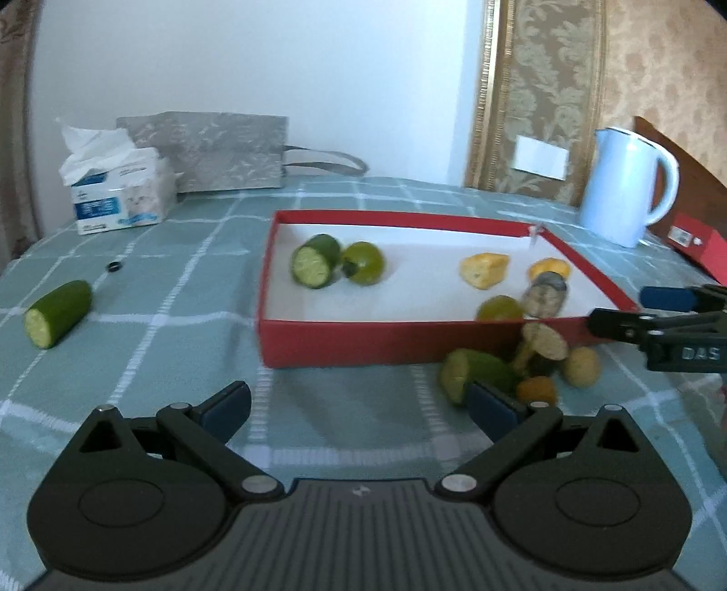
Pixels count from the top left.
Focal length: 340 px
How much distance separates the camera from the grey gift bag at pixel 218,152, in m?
Depth: 0.452 meters.

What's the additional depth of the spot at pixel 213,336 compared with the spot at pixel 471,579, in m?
0.172 meters farther.

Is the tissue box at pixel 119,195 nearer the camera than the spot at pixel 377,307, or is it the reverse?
Going with the spot at pixel 377,307.

